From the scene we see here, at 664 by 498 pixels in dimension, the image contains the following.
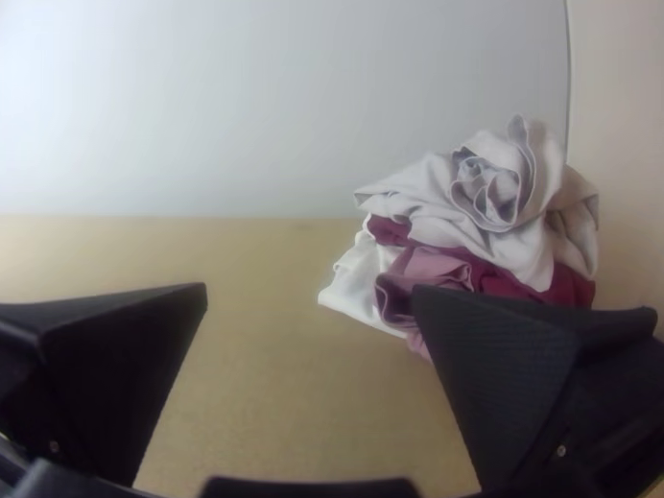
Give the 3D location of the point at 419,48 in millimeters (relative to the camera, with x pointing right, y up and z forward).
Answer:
(173, 371, 522)

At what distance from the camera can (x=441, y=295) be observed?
9.5cm

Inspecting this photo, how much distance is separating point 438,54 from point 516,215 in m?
0.470

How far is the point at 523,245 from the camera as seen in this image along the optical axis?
219 millimetres

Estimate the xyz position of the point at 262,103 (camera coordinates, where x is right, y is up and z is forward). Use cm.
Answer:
(-13.0, 27.4, 56.9)

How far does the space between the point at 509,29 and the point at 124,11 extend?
83.4 centimetres

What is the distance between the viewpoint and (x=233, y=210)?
2.193 feet

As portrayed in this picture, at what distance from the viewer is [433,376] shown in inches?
9.83

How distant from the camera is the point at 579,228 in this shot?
0.828 feet

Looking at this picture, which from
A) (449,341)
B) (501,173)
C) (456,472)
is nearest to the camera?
(449,341)

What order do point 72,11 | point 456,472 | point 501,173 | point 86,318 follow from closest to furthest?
point 86,318
point 456,472
point 501,173
point 72,11

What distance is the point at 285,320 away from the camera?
0.322 metres

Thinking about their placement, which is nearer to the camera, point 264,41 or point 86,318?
point 86,318

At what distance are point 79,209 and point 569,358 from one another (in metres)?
0.964

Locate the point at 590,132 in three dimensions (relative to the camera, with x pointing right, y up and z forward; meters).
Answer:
(0.638, 0.253, 0.581)

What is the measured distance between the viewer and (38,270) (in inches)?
14.35

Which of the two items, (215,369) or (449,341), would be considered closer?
(449,341)

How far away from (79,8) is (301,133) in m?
0.668

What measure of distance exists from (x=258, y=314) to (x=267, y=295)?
3.5 cm

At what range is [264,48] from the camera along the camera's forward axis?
0.521 meters

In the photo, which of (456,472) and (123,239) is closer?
(456,472)

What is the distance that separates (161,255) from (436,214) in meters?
0.374

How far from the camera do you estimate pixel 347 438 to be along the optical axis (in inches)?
7.96
